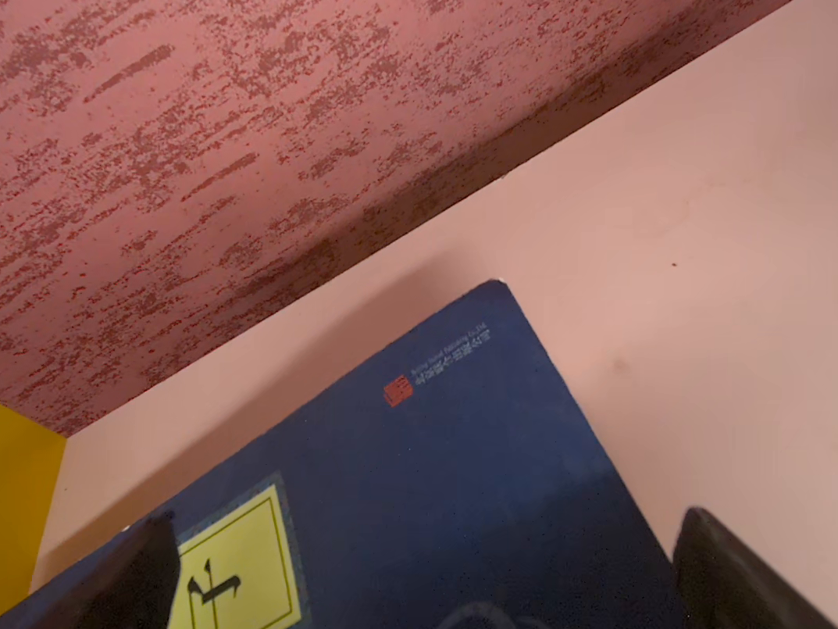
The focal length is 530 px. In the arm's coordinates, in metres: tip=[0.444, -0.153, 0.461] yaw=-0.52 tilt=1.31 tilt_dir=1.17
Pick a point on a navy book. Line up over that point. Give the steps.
Navy book: pixel (454, 440)
Spot straight below the gripper: (466, 582)
Error right in the picture ≈ 0.002 m
Error up in the picture ≈ 0.025 m
Picture right, in the arm's axes = (cos(yaw), sin(yaw)) = (cos(-0.52), sin(-0.52)) = (0.868, -0.497)
Picture up, in the arm's axes = (-sin(yaw), cos(yaw)) = (0.497, 0.868)
Move = error right · picture right + error up · picture up = 0.002 · (0.868, -0.497) + 0.025 · (0.497, 0.868) = (0.014, 0.021) m
Target = tip + move = (0.444, -0.153) + (0.014, 0.021) = (0.458, -0.132) m
Distance to move = √(0.014² + 0.021²) = 0.025 m
Lined up to begin with (within 0.02 m)? 0.025 ≥ 0.02, so no
